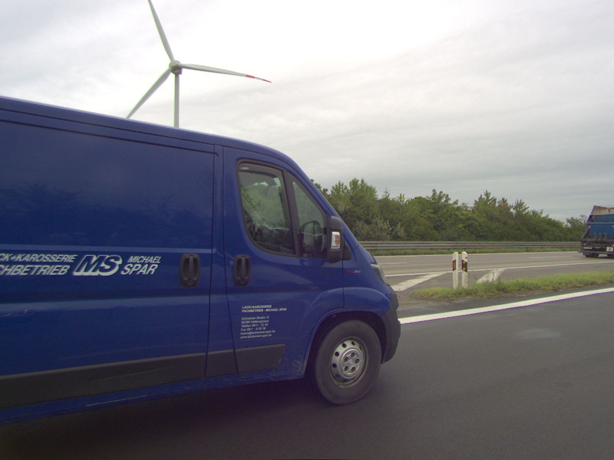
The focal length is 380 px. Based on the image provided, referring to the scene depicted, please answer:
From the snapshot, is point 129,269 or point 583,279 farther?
point 583,279

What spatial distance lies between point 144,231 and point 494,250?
32.0m

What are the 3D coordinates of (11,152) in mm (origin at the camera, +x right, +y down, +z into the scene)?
(-1650, -416, 2150)

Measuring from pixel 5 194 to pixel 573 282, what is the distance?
1326cm

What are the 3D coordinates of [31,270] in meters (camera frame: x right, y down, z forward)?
(-1.59, 0.22, 2.21)

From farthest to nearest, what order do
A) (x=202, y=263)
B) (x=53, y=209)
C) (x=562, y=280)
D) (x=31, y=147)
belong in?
(x=562, y=280), (x=202, y=263), (x=31, y=147), (x=53, y=209)

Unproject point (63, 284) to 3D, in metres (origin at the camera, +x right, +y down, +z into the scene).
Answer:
(-1.43, 0.31, 2.26)

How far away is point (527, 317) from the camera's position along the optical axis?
6.65 metres

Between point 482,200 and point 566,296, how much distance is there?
3745cm

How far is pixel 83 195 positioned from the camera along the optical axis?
2425mm

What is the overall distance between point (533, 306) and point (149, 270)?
7833mm

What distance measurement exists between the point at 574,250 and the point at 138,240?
32.2m

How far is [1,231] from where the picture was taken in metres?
2.15

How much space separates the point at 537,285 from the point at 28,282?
11.5 metres

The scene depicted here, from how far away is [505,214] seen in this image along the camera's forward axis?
4790cm

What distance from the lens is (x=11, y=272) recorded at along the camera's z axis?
7.04 feet

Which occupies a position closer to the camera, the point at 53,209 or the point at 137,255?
the point at 53,209

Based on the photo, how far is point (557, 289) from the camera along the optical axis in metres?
9.79

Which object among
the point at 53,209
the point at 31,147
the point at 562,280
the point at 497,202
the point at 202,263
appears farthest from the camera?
the point at 497,202

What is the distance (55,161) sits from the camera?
7.39 ft

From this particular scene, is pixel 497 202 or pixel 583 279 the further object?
pixel 497 202

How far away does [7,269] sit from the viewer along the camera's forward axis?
2.14 metres

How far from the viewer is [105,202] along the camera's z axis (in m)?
2.45
